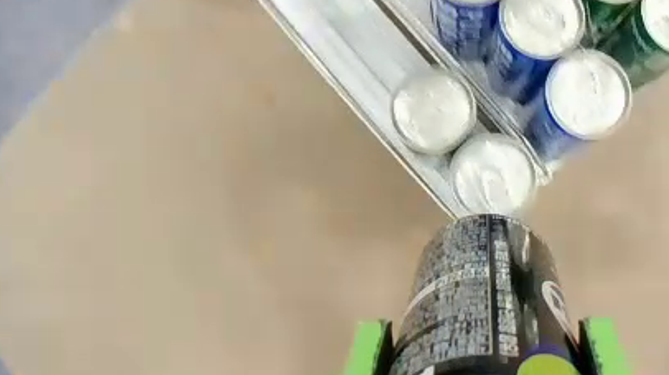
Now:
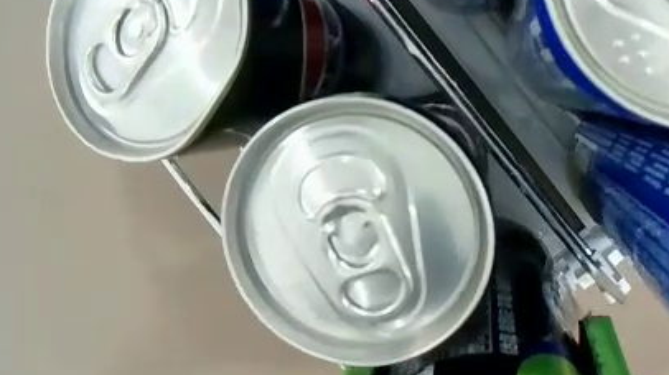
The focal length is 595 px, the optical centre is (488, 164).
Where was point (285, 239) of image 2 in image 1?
[422, 107]
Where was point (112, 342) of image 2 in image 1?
[260, 255]
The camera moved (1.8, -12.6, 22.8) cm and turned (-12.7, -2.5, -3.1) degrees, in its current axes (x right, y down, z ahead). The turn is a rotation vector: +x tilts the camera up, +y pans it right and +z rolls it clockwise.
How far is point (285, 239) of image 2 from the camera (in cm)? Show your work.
Same point in image 1: (422, 107)
Lens distortion: too large to triangulate
Estimated depth ~ 10.8 cm
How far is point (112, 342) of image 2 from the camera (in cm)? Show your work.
Same point in image 1: (260, 255)
Lens distortion: too large to triangulate
Estimated depth ~ 24.4 cm
